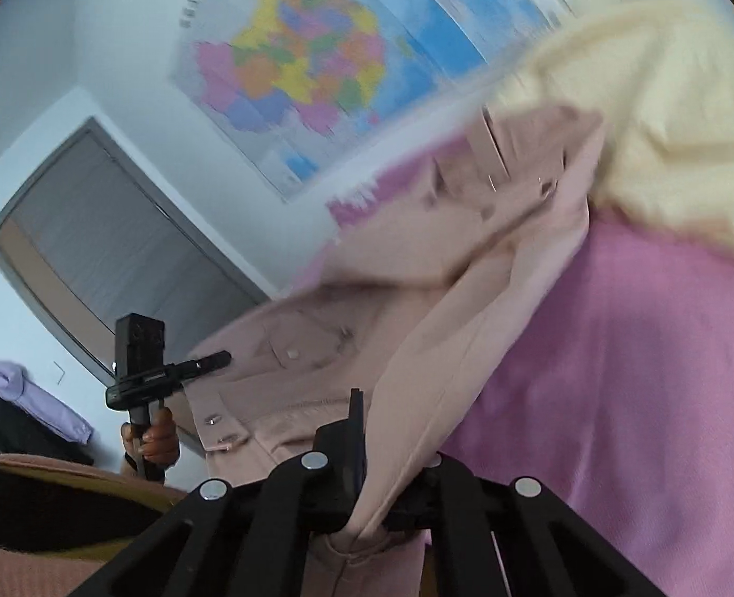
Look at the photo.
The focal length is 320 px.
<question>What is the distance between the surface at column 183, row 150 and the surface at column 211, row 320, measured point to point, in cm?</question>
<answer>Taking depth into account, the surface at column 183, row 150 and the surface at column 211, row 320 are 82 centimeters apart.</answer>
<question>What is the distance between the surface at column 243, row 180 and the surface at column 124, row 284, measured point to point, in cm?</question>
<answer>Taking depth into account, the surface at column 243, row 180 and the surface at column 124, row 284 are 81 centimeters apart.</answer>
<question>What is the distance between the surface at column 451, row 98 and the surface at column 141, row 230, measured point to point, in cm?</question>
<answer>Taking depth into account, the surface at column 451, row 98 and the surface at column 141, row 230 are 147 centimeters apart.</answer>
